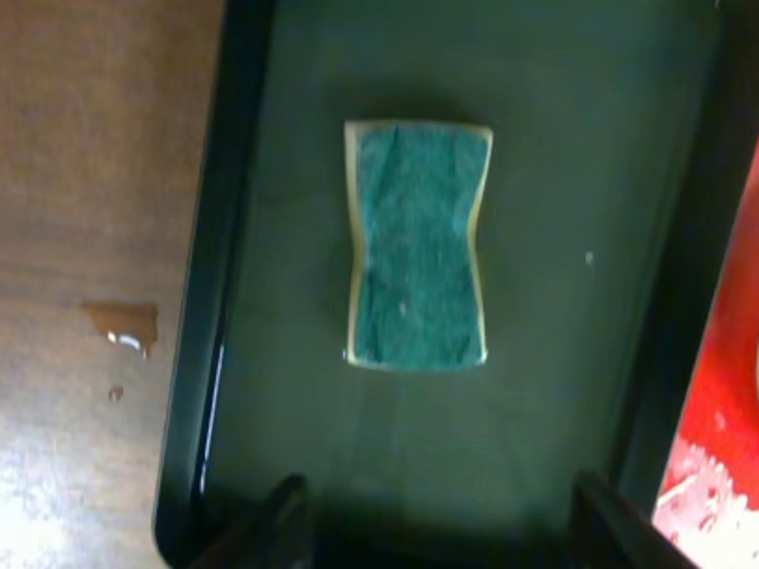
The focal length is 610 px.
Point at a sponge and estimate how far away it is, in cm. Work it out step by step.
Position in the image: (418, 245)
Edges: (418, 120), (418, 370)
Size in pixels = 370 - 120 = 250 px
Physical size ≈ 9.2 cm
Distance = focal length · physical size / size in pixels = 610 · 9.2 / 250 = 22.4 cm
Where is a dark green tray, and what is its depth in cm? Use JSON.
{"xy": [595, 140], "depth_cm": 24.6}
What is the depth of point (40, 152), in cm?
23.8
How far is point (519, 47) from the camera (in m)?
0.238
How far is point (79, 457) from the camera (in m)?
0.259
